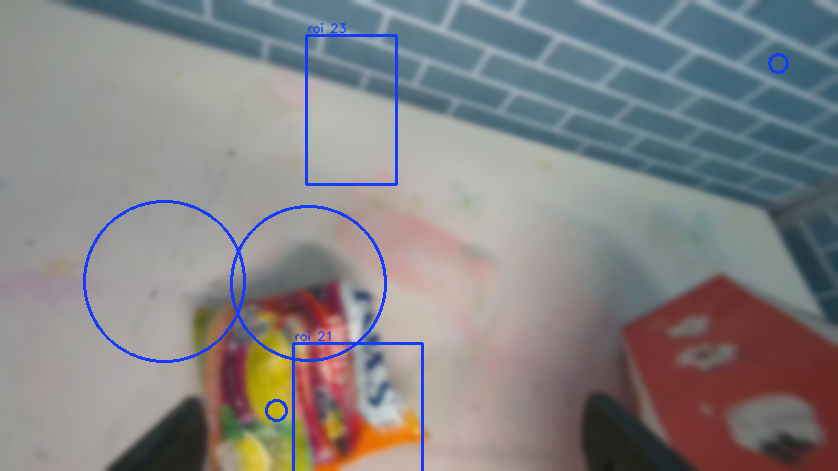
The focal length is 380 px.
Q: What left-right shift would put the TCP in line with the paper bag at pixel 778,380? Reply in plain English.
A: Close to 24.2 cm right.
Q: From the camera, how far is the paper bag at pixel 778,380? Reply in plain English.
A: That's 23.7 cm.
